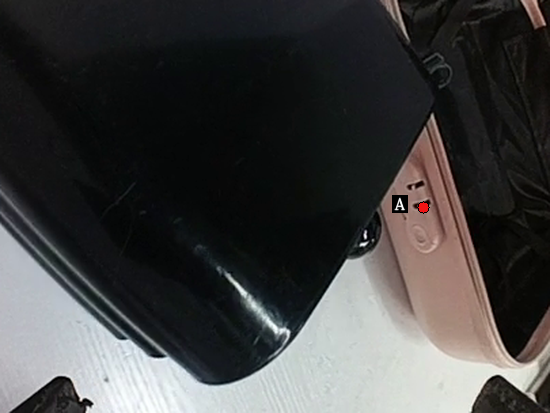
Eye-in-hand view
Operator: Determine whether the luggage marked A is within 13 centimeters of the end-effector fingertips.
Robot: no
